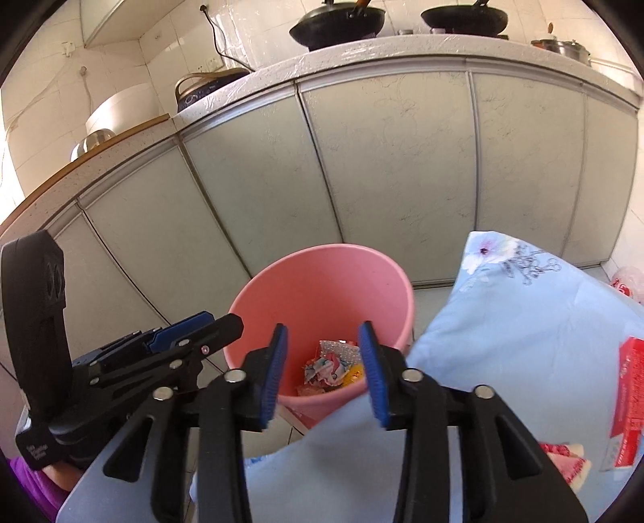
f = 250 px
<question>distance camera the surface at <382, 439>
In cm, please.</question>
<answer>15.6 cm</answer>
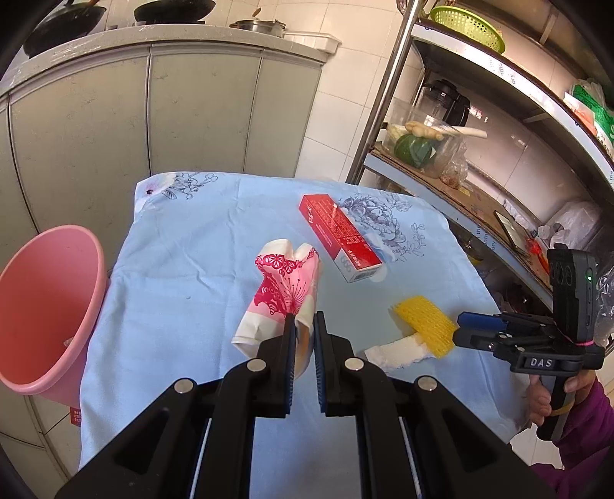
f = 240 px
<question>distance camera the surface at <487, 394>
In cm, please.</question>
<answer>18.6 cm</answer>
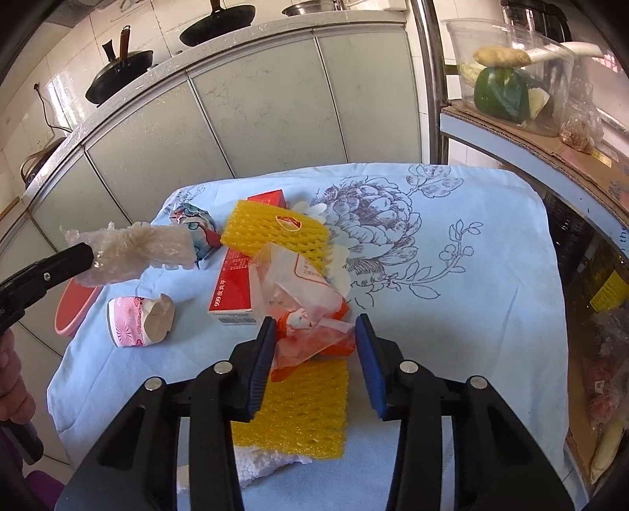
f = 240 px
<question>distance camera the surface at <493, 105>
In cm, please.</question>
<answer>22.3 cm</answer>
